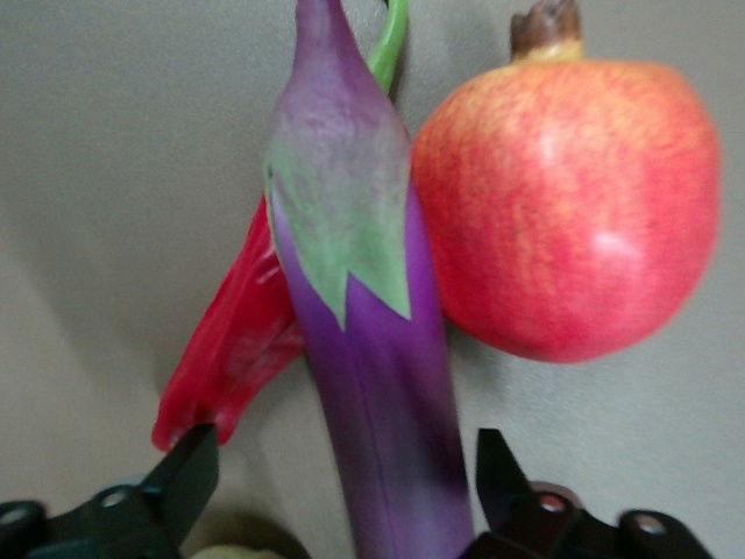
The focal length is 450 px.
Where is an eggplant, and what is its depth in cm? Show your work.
Position in the image: (373, 386)
Opposite edges: (291, 295), (432, 268)
Size in the image = sqrt((432 - 291)^2 + (295 - 268)^2) = 144 px
True size ≈ 3.2 cm
Depth = focal length * true size / size in the image = 450 * 3.2 / 144 = 10.0 cm
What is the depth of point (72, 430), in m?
0.174
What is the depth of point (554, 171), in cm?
8.7
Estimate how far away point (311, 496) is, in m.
0.174
